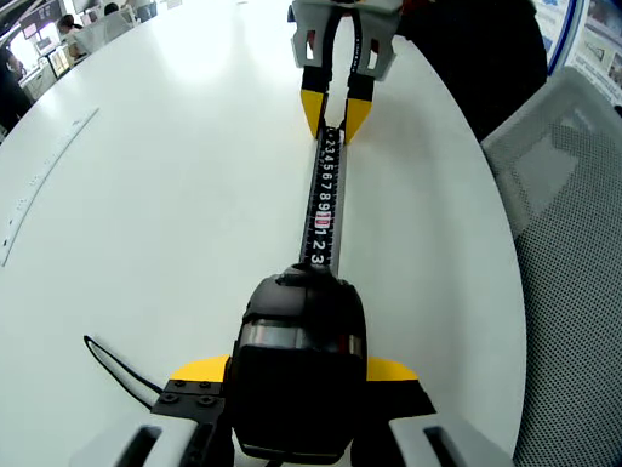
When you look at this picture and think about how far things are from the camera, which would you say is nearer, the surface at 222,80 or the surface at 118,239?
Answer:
The surface at 118,239.
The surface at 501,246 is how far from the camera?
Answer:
About 7.4 in.
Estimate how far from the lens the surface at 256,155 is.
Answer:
About 8.6 in.
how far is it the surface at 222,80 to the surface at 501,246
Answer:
About 15.3 in.
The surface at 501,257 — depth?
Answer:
About 7.2 in.
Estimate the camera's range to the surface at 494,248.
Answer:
About 7.4 in.
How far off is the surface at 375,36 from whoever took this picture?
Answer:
About 6.2 in.
